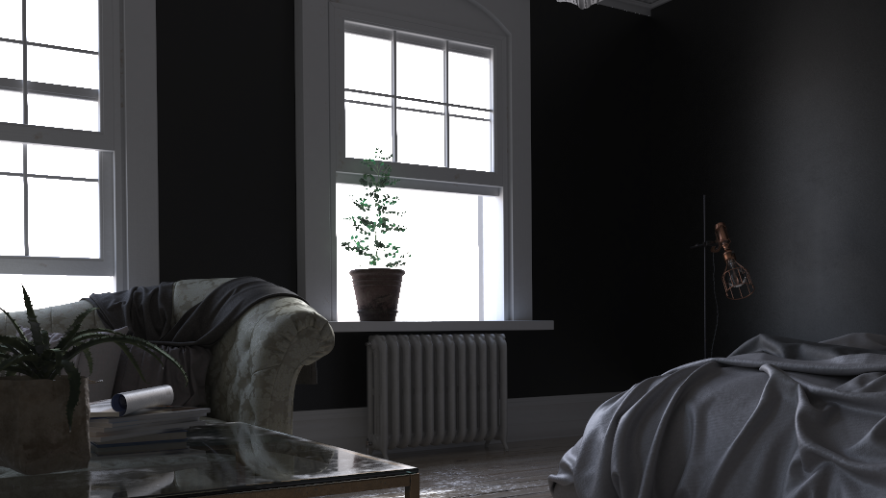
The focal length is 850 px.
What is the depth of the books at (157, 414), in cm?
226.4
